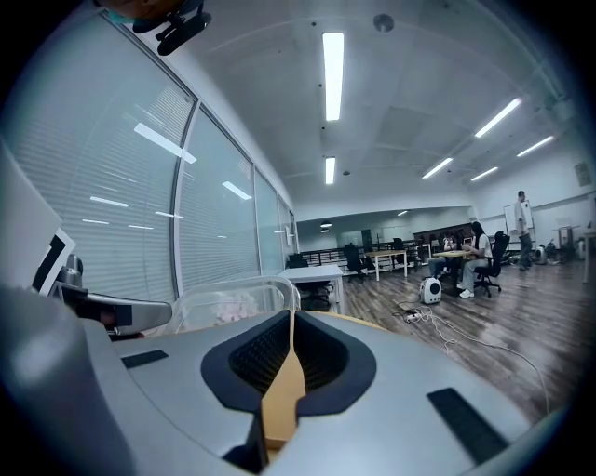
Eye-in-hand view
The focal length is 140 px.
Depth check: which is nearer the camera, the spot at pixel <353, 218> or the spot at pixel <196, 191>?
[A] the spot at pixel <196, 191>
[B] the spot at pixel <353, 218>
[A] the spot at pixel <196, 191>
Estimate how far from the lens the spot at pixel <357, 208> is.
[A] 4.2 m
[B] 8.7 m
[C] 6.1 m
[A] 4.2 m
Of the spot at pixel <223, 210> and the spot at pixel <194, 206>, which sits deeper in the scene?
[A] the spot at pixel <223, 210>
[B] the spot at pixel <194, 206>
[A] the spot at pixel <223, 210>
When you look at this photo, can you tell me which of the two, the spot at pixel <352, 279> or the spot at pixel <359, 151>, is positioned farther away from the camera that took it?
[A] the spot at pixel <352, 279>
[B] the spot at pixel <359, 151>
[A] the spot at pixel <352, 279>
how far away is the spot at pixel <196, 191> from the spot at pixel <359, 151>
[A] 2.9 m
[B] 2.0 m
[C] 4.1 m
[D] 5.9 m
[C] 4.1 m
